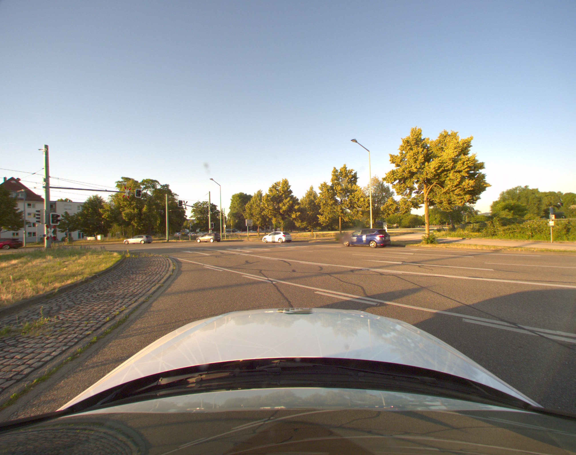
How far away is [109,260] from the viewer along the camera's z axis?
402 inches

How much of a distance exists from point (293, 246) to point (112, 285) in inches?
581

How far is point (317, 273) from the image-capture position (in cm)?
736

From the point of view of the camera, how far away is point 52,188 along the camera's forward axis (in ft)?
58.8

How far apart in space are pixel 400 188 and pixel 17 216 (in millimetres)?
58463

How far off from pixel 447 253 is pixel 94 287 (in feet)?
54.0

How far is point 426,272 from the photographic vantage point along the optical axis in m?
7.45

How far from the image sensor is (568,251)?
12078 millimetres

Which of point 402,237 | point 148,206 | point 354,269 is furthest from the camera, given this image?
point 148,206

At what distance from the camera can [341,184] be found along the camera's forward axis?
26219 mm

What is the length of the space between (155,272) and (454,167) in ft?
65.1

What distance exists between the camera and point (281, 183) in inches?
1349

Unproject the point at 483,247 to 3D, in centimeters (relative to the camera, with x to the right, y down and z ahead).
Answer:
(1369, 148, 1544)

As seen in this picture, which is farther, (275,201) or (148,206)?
(148,206)

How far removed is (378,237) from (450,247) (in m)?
5.04

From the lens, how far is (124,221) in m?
39.8

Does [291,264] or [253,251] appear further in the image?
[253,251]

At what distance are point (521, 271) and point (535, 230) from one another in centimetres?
2017

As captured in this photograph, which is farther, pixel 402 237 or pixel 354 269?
pixel 402 237

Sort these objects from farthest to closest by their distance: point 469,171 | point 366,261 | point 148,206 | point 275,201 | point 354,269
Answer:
point 148,206, point 275,201, point 469,171, point 366,261, point 354,269

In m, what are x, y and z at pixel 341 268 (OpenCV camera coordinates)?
(1.95, 1.64, 8.49)

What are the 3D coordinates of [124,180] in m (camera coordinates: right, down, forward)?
(-34.71, -9.45, 44.75)

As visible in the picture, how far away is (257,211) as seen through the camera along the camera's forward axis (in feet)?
144
